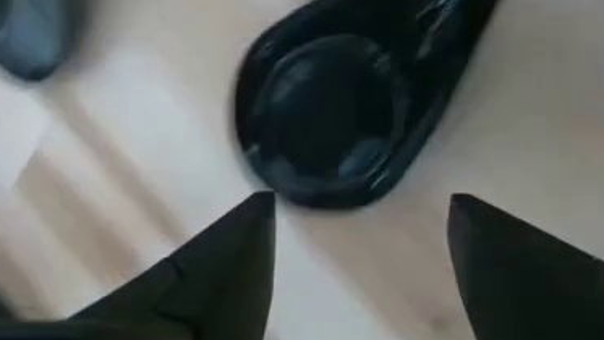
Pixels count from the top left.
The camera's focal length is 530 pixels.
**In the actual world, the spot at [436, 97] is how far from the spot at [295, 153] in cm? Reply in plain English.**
Looks like 4.0 cm.

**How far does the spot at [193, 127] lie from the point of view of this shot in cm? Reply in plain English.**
Close to 16.9 cm.

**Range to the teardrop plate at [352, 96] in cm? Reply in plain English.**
Somewhere near 12.7 cm.

